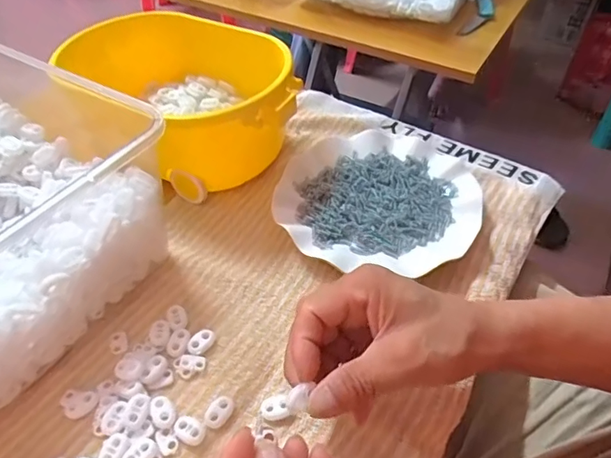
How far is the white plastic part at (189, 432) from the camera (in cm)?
32.1
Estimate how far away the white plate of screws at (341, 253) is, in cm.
46.0
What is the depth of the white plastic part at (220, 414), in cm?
33.0
